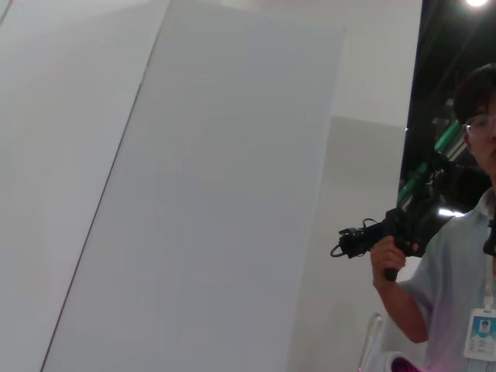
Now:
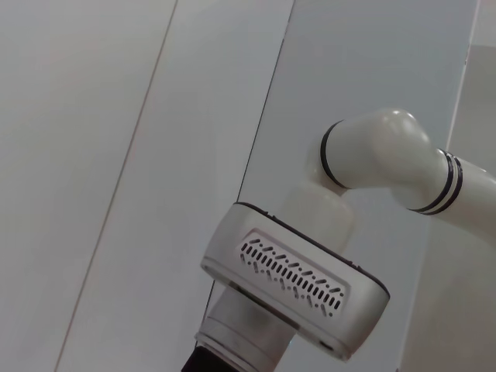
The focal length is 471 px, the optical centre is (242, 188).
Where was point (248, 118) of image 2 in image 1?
[94, 173]
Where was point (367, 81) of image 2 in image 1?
[234, 140]
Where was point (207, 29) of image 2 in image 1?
[43, 56]
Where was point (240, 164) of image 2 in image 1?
[81, 229]
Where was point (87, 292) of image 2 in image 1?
out of view
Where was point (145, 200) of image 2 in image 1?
out of view
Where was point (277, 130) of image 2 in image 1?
[131, 188]
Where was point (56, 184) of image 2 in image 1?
out of view
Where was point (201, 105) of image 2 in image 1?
[30, 152]
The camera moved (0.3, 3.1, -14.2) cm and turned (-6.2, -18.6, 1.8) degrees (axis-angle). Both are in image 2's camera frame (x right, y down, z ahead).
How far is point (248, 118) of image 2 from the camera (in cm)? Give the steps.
In image 1: (94, 173)
Lens distortion: small
Without the rotation = (94, 173) rotated by (6.2, 18.6, -1.8) degrees = (250, 125)
Disparity in y = 125 - 118 = 7 px, too small to triangulate
Estimated depth ≈ 90.6 cm
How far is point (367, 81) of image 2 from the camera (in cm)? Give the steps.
In image 1: (234, 140)
Lens distortion: small
Without the rotation = (234, 140) rotated by (6.2, 18.6, -1.8) degrees = (391, 81)
Disparity in x = 391 - 367 = 24 px
Pixels from centre = 391 - 242 = 149 px
Depth = (focal length · move right - pixels from centre · move ahead) / disparity = (471 · 0.3 - 149 · (-14.2)) / 24 = (141.3 - (-2115.8)) / 24 = 2257.1 / 24 = 94.0 cm
